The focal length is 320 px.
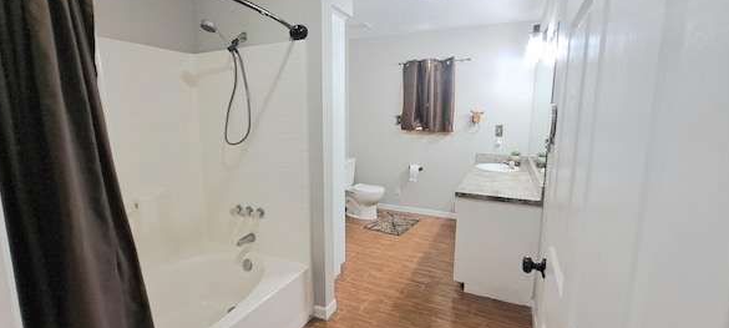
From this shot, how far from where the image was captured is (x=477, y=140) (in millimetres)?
3932

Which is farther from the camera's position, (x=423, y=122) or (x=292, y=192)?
(x=423, y=122)

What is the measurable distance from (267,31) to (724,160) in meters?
2.08

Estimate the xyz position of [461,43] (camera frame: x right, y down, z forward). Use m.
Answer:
(1.14, -1.43, 3.85)

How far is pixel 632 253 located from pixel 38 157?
1116mm

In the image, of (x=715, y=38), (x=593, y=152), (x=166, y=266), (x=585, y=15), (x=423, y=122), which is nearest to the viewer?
(x=715, y=38)

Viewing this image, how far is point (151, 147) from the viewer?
201 cm

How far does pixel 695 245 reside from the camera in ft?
1.00

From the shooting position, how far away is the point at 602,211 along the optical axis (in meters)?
0.57

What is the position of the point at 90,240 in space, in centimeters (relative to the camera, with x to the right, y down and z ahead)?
(-67, 19, 78)

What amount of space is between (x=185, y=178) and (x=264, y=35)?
1123 millimetres

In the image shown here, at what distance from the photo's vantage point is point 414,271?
9.27 ft

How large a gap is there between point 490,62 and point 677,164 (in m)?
3.77

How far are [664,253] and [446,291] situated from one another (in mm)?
2348

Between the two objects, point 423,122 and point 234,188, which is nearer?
point 234,188

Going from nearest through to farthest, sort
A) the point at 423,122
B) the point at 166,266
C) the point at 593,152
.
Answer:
the point at 593,152 → the point at 166,266 → the point at 423,122

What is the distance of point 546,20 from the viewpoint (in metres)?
2.76

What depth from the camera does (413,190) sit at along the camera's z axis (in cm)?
440

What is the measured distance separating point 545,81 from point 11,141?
120 inches

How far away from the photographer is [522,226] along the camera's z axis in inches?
87.2

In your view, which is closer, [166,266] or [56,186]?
[56,186]

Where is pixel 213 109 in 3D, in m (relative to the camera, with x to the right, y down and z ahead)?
(-1.04, -0.38, 2.20)

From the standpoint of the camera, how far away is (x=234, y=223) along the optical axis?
2312mm
